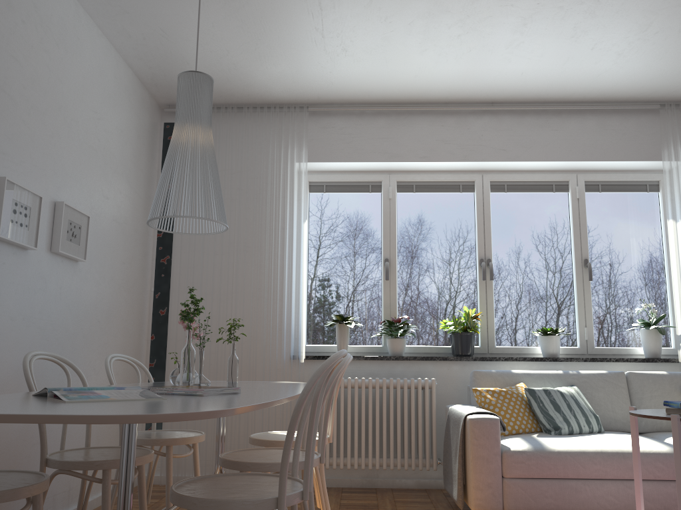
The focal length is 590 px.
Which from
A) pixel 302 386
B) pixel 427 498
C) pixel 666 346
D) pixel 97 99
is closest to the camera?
pixel 302 386

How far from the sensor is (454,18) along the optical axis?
3499 mm

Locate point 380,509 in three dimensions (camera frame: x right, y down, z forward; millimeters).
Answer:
(242, 1495, 3611)

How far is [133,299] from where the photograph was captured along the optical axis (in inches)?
165

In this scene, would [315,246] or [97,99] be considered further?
[315,246]

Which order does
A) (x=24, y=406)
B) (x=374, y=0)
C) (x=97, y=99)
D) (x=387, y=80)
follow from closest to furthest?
(x=24, y=406)
(x=374, y=0)
(x=97, y=99)
(x=387, y=80)

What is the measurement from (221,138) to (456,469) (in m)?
2.96

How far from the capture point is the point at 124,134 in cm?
402

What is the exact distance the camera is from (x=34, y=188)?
2.92m

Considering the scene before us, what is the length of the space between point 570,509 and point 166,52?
3679mm

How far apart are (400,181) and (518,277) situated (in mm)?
1222

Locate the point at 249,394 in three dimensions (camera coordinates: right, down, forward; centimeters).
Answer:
(-31, 43, 199)

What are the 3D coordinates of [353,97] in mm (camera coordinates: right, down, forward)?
(100, -1298, 4547)

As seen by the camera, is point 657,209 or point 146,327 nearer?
point 146,327

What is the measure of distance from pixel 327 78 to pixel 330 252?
4.47ft

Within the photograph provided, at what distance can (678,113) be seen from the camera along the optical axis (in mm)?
4538

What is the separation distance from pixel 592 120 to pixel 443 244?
151 cm

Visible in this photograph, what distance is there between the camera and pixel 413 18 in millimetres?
3508

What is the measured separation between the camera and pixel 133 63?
13.3 feet

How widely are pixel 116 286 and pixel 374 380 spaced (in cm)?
188

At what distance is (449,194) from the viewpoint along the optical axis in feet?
15.9

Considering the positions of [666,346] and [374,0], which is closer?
[374,0]

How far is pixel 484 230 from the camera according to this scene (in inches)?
187
